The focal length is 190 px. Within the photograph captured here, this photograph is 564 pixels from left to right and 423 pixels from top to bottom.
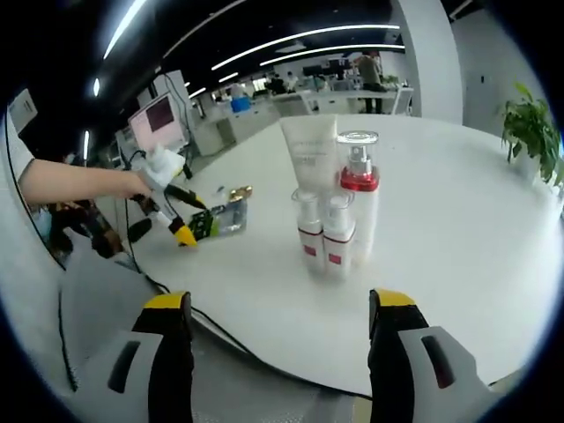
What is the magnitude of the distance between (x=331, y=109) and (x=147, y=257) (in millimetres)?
2472

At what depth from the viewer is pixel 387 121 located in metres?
0.74

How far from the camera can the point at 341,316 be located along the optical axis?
0.18 metres

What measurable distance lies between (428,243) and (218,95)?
5304 millimetres

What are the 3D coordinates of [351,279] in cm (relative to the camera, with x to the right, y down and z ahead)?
(9.2, 8.6, 21.7)

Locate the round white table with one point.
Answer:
[458, 238]

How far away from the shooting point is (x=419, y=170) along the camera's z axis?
0.36m

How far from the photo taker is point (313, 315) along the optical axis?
19.5 cm

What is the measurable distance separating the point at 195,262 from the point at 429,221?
42.4 centimetres

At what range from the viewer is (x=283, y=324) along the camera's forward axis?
193mm

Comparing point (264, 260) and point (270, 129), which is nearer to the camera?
point (264, 260)

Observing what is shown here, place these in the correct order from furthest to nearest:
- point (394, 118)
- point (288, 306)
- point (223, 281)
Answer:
point (394, 118)
point (223, 281)
point (288, 306)

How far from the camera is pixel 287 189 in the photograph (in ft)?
1.40

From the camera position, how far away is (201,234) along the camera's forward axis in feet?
1.21

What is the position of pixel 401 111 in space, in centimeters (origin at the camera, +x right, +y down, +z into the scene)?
(122.0, -101.4, 137.4)

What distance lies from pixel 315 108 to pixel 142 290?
257.6cm

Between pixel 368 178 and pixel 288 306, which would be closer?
pixel 368 178

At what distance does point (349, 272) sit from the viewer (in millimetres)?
226
